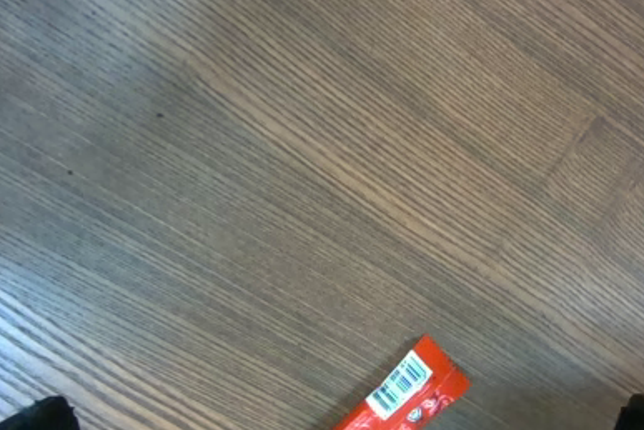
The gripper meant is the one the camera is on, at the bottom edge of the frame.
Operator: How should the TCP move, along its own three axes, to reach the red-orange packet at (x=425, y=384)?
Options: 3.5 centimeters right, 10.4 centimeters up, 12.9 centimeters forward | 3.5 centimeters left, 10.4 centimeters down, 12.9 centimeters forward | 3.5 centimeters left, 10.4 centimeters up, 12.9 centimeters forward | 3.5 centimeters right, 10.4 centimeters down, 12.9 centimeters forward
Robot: 3.5 centimeters right, 10.4 centimeters down, 12.9 centimeters forward
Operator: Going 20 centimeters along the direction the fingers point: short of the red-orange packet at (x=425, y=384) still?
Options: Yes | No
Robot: No
